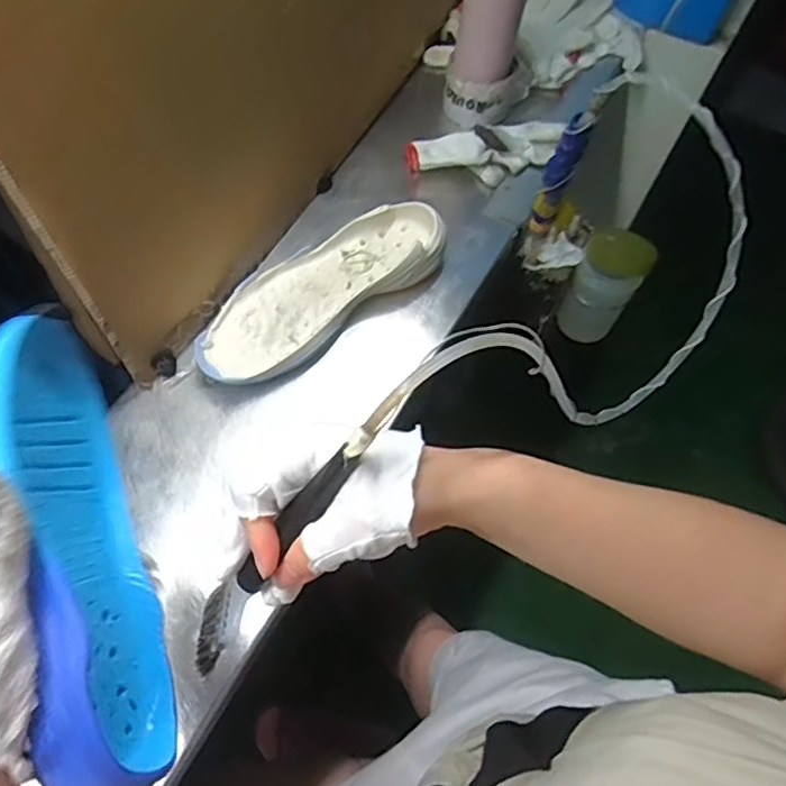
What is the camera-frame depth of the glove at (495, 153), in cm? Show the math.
Edge pixels: (405, 160), (558, 144)
Physical size across the view ≈ 17.5 cm
Apparent size = √((558 − 405)² + (160 − 144)²) = 154 px
Focal length ≈ 650 px
Distance from the camera = focal length × physical size / apparent size = 650 × 17.5 / 154 = 73.9 cm
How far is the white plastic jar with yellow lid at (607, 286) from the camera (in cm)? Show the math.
Edge pixels: (632, 231), (573, 341)
Physical size across the view ≈ 14.7 cm
Apparent size = √((632 − 573)² + (341 − 231)²) = 125 px
Distance from the camera = focal length × physical size / apparent size = 650 × 14.7 / 125 = 76.4 cm
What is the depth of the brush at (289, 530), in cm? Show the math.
Edge pixels: (404, 384), (195, 668)
Physical size across the view ≈ 17.3 cm
Apparent size = √((404 − 195)² + (668 − 384)²) = 353 px
Distance from the camera = focal length × physical size / apparent size = 650 × 17.3 / 353 = 31.9 cm
